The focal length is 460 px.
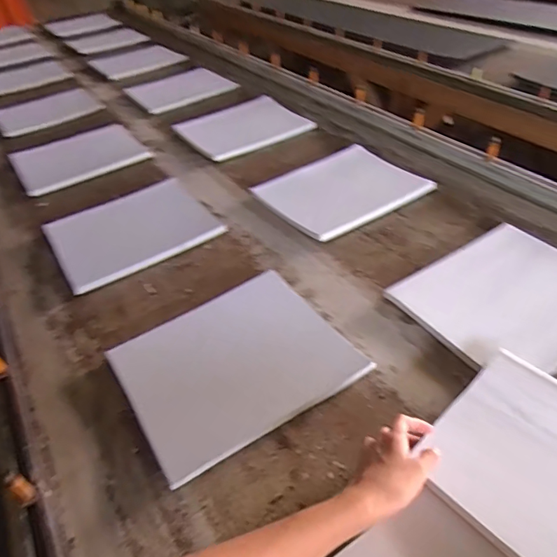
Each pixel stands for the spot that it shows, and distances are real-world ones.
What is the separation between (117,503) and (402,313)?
0.43 metres

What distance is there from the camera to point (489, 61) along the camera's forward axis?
153.6cm

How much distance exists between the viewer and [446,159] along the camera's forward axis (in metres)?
0.96

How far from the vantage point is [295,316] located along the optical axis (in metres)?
0.64

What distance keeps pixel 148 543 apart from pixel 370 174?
2.284ft

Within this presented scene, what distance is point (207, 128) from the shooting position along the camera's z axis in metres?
1.14

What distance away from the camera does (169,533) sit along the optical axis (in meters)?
0.47

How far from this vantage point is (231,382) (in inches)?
22.36

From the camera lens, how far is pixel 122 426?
21.93 inches

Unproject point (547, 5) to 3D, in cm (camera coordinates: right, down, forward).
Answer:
(117.9, -119.8, 203.1)

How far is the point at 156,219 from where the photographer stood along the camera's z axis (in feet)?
3.17

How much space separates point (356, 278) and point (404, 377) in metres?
0.20

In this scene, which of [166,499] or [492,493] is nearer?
[492,493]

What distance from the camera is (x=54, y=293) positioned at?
75.5 cm

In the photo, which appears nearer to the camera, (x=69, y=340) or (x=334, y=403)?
(x=334, y=403)

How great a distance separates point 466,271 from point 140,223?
0.63 meters

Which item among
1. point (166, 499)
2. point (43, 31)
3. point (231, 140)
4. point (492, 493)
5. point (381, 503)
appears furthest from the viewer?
point (43, 31)

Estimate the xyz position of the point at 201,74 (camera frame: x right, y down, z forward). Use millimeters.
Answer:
(-255, -678, 1540)

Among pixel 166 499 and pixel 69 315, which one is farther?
pixel 69 315

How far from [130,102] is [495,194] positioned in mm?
1135

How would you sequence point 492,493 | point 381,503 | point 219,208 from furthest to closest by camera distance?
point 219,208, point 492,493, point 381,503

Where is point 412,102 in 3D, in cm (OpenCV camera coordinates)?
(48.5, -63.7, 167.8)

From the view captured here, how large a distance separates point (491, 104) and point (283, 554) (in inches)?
57.96
